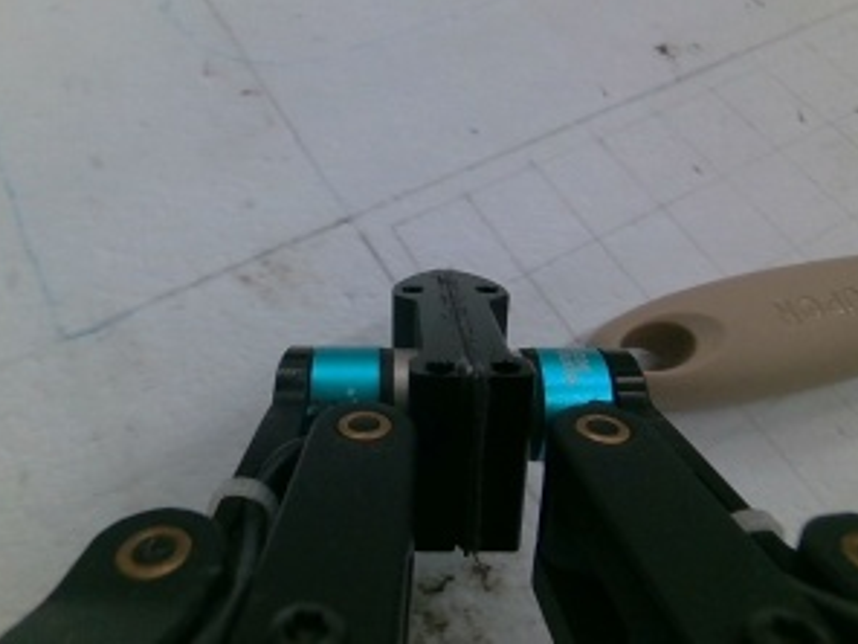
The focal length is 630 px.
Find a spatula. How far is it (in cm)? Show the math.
Location: (813, 317)
Edges: (787, 268), (809, 388)
Size in the image = sqrt((809 - 787)**2 + (388 - 268)**2) = 122 px
Actual size ~ 2.3 cm
Distance from the camera = focal length * actual size / size in the image = 630 * 2.3 / 122 = 11.9 cm
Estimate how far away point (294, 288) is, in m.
0.133
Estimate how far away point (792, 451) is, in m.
0.119
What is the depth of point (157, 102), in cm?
16.0
